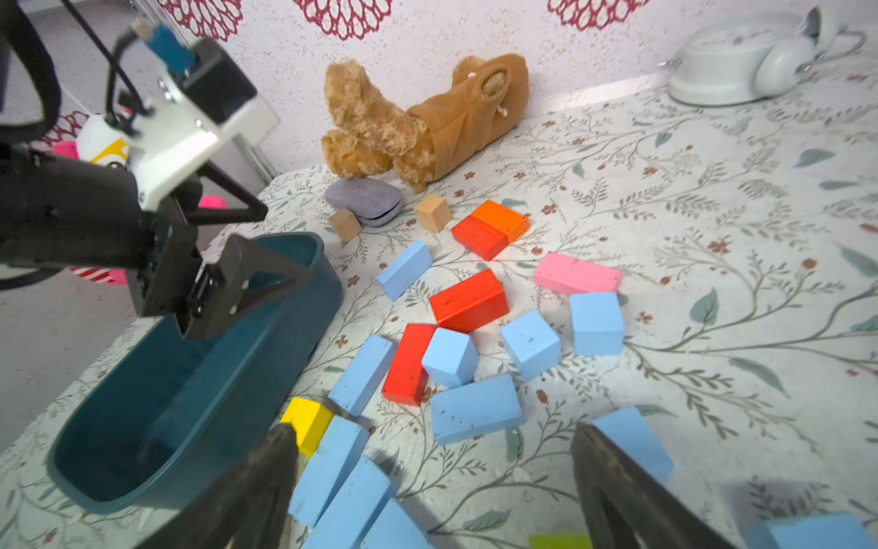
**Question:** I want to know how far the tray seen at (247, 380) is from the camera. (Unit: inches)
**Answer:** Looks like 9.5 in.

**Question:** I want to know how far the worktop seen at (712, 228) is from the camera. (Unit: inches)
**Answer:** Looks like 10.0 in.

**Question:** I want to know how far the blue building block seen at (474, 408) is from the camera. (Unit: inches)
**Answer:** Looks like 8.1 in.

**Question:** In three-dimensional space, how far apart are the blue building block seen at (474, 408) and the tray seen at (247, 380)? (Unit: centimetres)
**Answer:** Looks like 17.9 cm.

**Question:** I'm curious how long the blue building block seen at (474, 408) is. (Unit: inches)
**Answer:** Probably 2.4 in.

